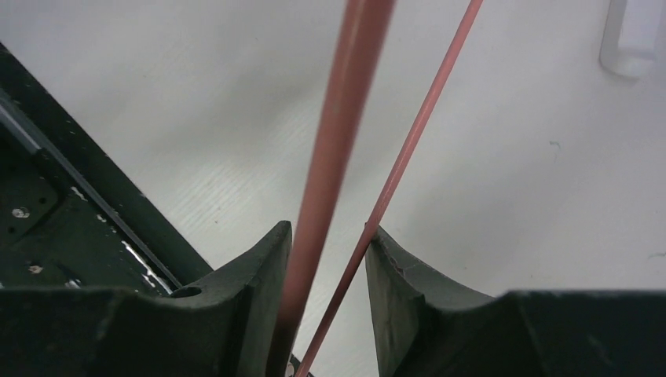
**Tell me how far into the scene the spot at (124, 199) sits, measured from the camera. I need it in inches.**
12.5

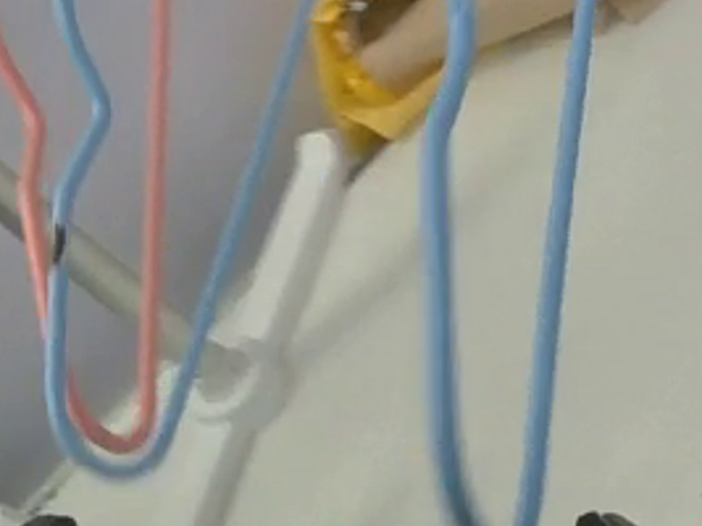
**Tell me how far into the scene the spot at (627, 174) sits, measured from the camera. I need it in inches.**
25.1

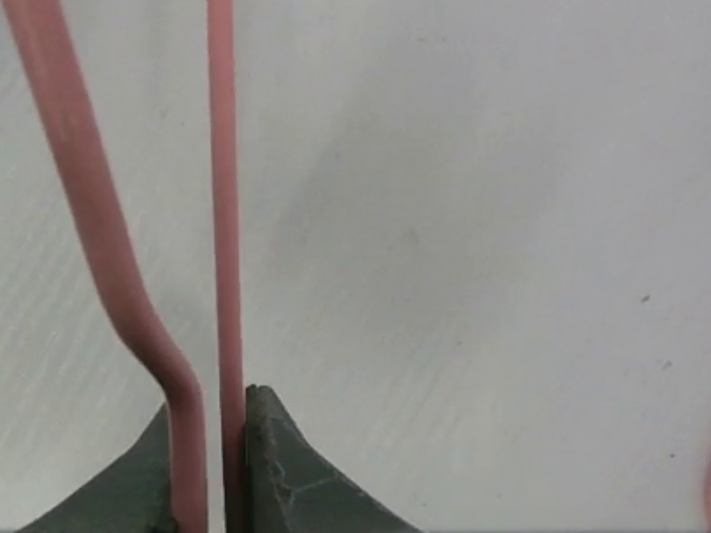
**Tell me how far into the scene the spot at (320, 218) sits, measured from the camera. I need it in inches.**
7.1

